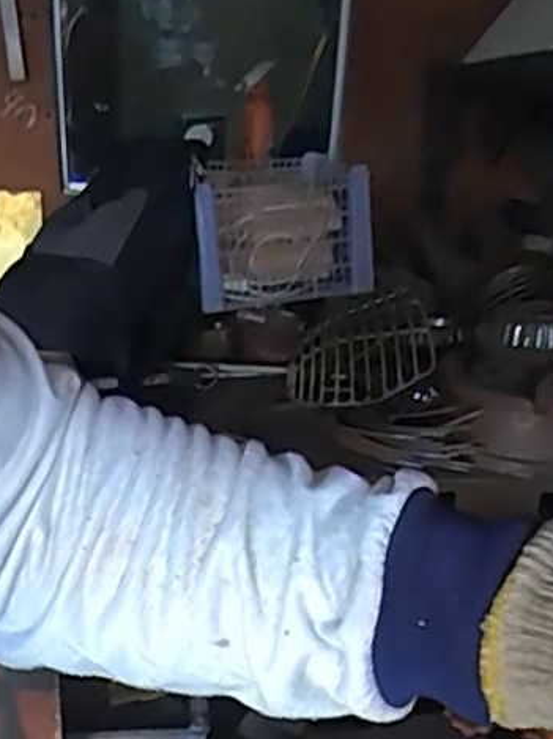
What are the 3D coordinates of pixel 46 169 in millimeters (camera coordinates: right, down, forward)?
(-499, -428, 1976)

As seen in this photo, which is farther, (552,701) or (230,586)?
(230,586)

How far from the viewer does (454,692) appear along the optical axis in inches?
10.75

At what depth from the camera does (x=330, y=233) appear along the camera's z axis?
4.836ft

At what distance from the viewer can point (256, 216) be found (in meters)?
1.455

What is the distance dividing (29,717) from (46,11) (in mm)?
1332

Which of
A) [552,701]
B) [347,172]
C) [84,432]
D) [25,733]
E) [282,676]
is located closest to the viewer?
[552,701]

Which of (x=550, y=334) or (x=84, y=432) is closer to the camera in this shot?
(x=84, y=432)

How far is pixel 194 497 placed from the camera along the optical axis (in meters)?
0.306

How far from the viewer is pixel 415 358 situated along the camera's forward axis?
50.32 inches

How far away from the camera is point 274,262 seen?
1493 millimetres

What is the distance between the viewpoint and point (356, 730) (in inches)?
44.16

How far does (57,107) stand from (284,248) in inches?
28.78

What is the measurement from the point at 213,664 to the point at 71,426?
98 millimetres

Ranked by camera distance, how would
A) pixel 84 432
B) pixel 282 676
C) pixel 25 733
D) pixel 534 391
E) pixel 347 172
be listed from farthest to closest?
1. pixel 347 172
2. pixel 25 733
3. pixel 534 391
4. pixel 84 432
5. pixel 282 676

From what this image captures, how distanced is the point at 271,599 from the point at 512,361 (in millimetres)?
898

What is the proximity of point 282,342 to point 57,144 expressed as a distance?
0.804 meters

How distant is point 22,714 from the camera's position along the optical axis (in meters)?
1.171

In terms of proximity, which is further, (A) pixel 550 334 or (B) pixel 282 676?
(A) pixel 550 334

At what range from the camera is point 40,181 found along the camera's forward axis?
6.485ft

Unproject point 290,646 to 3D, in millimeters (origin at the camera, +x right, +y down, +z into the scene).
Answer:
(5, 88, 280)

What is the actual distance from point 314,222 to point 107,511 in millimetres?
1198

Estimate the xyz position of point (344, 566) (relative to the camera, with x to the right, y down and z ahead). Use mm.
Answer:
(21, 62, 282)
